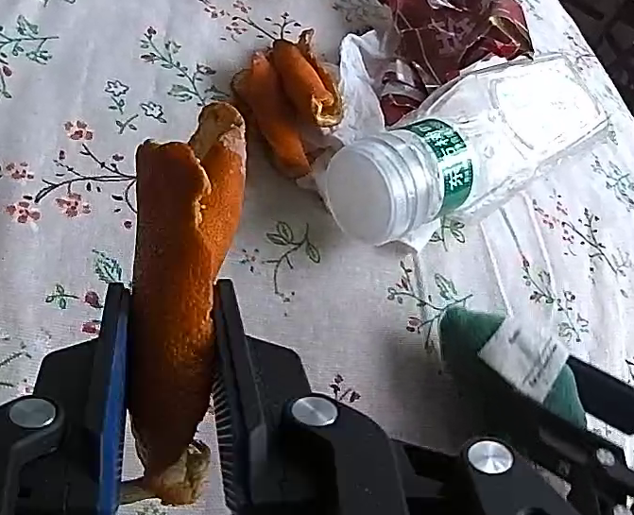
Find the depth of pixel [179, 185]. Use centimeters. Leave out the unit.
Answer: 11.8
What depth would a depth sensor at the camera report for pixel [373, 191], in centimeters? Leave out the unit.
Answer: 21.5
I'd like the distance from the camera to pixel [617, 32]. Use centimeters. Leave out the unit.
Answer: 130.3
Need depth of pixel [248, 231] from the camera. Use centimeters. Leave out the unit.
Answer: 22.3
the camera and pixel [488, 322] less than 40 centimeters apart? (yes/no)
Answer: yes
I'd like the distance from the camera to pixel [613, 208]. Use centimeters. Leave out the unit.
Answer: 35.5
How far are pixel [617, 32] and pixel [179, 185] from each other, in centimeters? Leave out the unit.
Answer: 154.5
